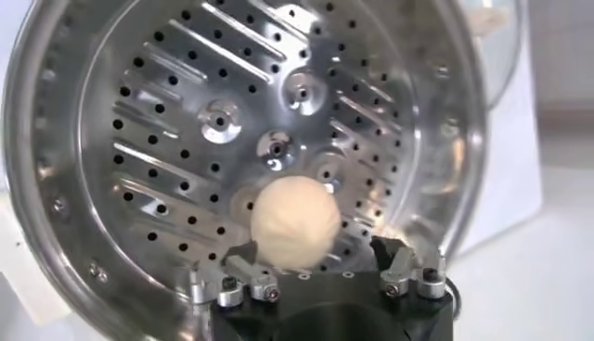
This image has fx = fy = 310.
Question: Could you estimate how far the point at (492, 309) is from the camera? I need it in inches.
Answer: about 16.6 inches

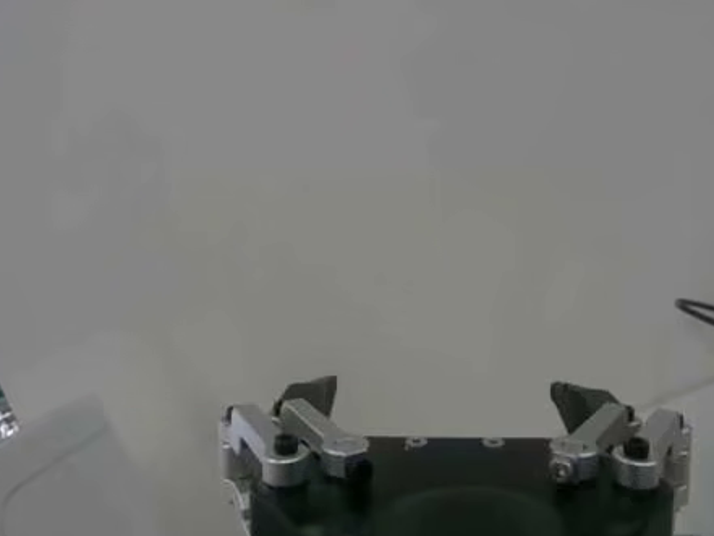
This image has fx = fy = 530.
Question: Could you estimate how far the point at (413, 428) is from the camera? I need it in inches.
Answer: about 27.6 inches

